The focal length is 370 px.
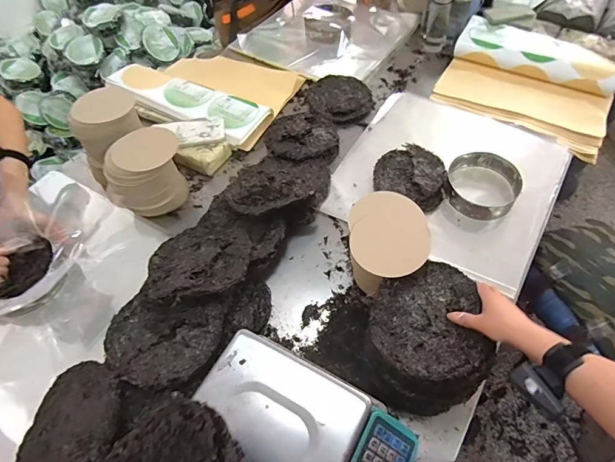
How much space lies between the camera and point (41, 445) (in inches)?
24.89

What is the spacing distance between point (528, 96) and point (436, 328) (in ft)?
2.854

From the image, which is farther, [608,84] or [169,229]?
[608,84]

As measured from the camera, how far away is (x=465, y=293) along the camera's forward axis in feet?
1.980

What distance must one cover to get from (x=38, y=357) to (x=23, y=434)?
0.673 feet

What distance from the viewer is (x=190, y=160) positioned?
3.194 feet

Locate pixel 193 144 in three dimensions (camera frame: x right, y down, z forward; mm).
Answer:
(-288, -219, 986)

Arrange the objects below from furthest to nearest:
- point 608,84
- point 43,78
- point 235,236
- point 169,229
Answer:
1. point 43,78
2. point 608,84
3. point 169,229
4. point 235,236

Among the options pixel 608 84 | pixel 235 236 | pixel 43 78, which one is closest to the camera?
pixel 235 236

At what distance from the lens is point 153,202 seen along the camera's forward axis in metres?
0.854

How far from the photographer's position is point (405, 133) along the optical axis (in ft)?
3.328

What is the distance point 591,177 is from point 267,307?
176.7 centimetres

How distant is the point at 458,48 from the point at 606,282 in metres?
0.828

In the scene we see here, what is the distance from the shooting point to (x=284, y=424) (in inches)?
21.21

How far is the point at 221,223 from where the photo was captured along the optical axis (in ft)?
2.746

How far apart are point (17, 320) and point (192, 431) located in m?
0.632

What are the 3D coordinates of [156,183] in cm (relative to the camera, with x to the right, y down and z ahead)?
(-31.7, -10.0, 82.7)

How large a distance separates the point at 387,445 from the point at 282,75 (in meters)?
1.072

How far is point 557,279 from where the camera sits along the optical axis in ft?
3.061

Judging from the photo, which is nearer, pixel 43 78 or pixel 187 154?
pixel 187 154

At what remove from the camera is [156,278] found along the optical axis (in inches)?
28.47

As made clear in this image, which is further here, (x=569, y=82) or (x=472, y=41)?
(x=472, y=41)

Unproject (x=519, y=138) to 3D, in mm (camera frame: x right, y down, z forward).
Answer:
(584, -253, 984)
